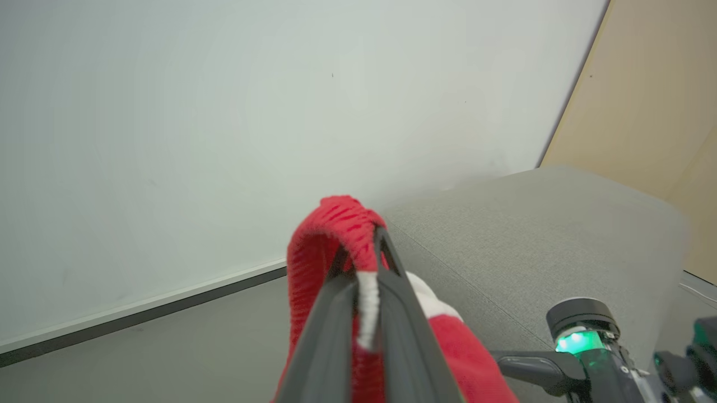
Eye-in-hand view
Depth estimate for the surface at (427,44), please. ~77.0 cm.
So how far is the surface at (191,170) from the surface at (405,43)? ~63.0 cm.
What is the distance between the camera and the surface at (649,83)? ~89.0 cm.
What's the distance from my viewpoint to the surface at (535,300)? ~46.3 cm.
